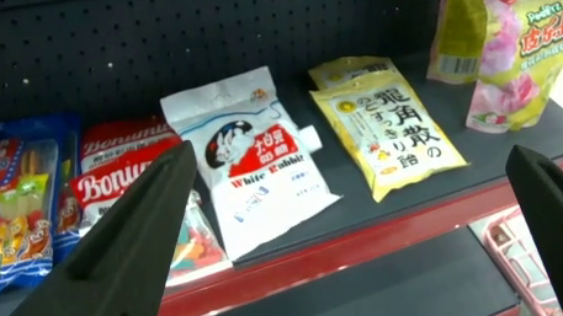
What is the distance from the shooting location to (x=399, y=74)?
1.891 feet

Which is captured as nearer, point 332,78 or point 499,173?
point 499,173

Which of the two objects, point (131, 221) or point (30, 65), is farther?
point (30, 65)

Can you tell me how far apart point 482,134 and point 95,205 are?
1.554ft

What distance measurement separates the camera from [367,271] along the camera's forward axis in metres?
0.81

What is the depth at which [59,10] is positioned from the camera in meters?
0.47

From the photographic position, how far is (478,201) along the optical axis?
47.0 cm

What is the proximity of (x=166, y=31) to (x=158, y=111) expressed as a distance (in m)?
0.12

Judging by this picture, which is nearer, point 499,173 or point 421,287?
point 499,173

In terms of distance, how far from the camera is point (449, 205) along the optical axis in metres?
0.46

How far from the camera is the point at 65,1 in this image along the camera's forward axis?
471mm

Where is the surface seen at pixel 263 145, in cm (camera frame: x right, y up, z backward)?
(-1.9, 1.4, -46.6)

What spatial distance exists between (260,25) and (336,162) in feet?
0.70

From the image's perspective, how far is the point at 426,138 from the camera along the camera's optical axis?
491 millimetres

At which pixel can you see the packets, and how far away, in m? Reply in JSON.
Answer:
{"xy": [256, 156], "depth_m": 0.459}

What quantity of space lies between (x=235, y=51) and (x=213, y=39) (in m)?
0.03

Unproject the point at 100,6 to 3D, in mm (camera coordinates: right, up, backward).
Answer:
(-201, 170, -483)

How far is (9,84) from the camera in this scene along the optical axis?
0.51 meters
